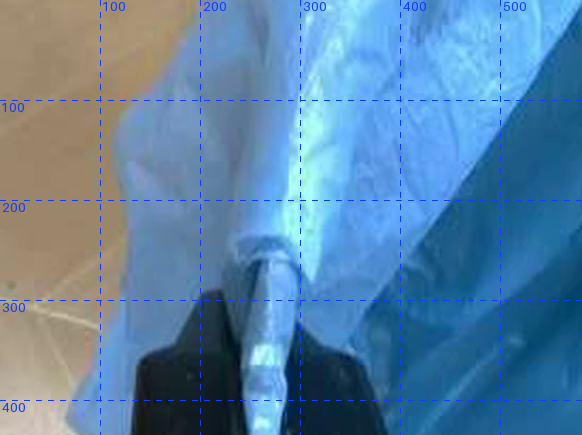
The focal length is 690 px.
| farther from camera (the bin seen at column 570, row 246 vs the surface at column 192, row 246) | bin seen at column 570, row 246 |
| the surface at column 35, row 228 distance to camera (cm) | 63.3 |
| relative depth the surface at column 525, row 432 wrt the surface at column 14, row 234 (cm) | -35.5 |
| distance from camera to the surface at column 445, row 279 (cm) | 25.6 |
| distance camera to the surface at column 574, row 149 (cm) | 22.6 |
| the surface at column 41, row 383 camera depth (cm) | 58.3 |
